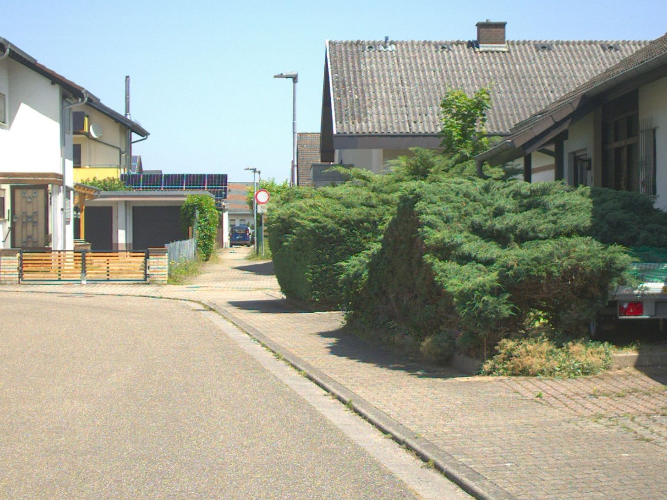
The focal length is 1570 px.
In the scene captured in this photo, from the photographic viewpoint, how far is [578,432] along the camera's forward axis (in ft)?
37.2

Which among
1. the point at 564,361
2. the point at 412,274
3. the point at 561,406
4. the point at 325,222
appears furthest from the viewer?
the point at 325,222

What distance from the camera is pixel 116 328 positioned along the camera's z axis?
22464 mm

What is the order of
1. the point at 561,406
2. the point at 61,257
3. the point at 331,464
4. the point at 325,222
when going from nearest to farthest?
the point at 331,464
the point at 561,406
the point at 325,222
the point at 61,257

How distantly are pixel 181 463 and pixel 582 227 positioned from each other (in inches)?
341

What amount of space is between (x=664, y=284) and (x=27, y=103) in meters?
34.3

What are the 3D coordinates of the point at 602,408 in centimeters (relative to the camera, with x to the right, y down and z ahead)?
(217, 127, 1271)

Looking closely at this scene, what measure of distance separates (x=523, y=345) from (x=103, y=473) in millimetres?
6622

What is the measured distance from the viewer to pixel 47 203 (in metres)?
47.6

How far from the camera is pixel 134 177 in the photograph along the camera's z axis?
76.6 m

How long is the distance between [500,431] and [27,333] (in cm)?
1138

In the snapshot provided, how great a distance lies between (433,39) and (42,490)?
41.4m

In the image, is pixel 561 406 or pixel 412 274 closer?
pixel 561 406

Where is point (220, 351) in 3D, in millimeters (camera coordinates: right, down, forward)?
(-1369, 1214, 18930)

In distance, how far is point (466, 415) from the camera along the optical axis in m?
12.7

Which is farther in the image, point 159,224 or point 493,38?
point 159,224

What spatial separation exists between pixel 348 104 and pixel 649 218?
27.5m

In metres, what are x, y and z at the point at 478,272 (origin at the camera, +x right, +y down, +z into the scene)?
(1.49, 0.23, 16.14)

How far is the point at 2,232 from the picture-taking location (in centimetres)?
4349

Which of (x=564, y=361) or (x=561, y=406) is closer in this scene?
(x=561, y=406)

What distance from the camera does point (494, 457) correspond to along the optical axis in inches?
405

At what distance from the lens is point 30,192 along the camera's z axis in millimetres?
47461

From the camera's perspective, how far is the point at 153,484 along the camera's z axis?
9356 mm
